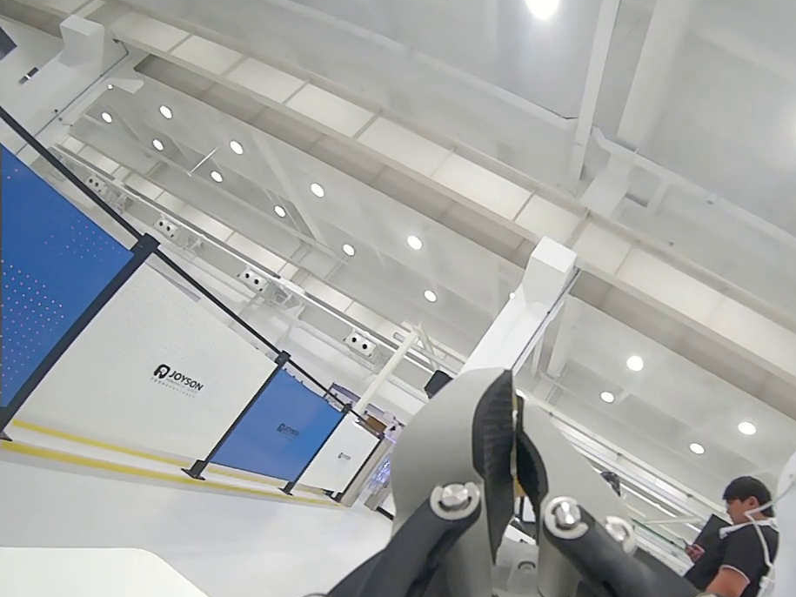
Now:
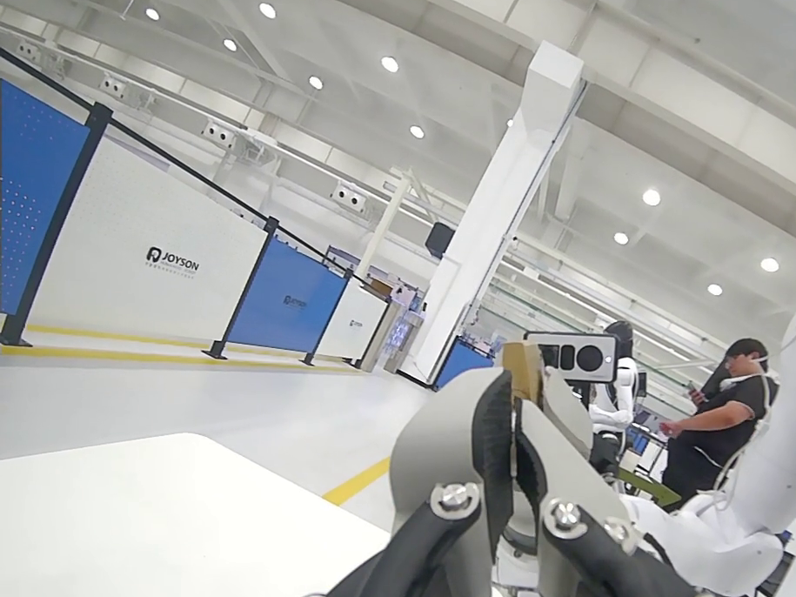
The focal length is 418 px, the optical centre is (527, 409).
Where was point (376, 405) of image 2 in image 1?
[348, 542]
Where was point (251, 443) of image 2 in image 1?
[206, 573]
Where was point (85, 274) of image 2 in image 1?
[88, 380]
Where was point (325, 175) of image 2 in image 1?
[342, 322]
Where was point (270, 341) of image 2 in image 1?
[254, 466]
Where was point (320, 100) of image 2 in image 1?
[349, 263]
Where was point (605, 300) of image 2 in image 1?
[592, 452]
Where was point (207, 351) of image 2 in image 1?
[187, 469]
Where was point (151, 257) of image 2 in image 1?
[159, 373]
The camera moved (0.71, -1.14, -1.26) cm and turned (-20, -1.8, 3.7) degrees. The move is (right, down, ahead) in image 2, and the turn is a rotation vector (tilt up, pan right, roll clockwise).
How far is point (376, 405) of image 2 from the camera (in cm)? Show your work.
Match in image 1: (348, 542)
Lens distortion: small
Without the rotation = (348, 542) rotated by (20, 1.8, -3.7) degrees = (376, 401)
Parallax in y = 401 - 405 = -4 px, too small to triangulate
Estimated depth ≈ 427.4 cm
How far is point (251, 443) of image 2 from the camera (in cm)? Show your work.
Match in image 1: (206, 573)
Lens distortion: too large to triangulate
Estimated depth ≈ 216.4 cm
